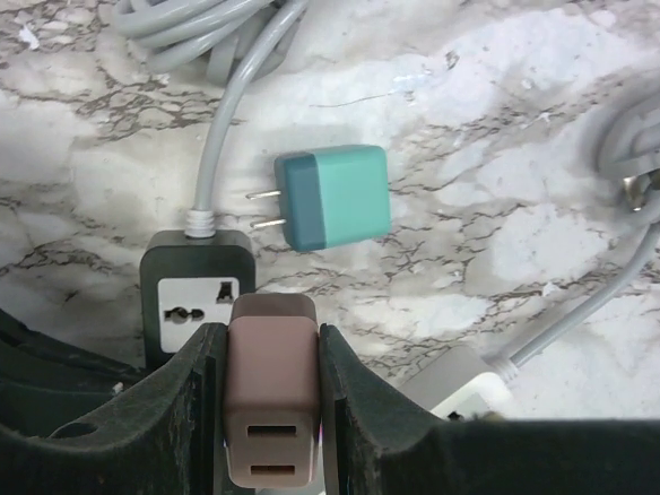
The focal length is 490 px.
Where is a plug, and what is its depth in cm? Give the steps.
Position in the image: (329, 180)
Endpoints: (313, 150), (327, 246)
Span in the image = √((327 - 313)² + (246 - 150)²) = 97 px
True span ≈ 4.2 cm
Depth = focal length · true span / span in the image = 490 · 4.2 / 97 = 21.2 cm
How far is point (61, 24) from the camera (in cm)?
20.1
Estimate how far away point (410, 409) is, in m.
0.083
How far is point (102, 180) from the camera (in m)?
0.220
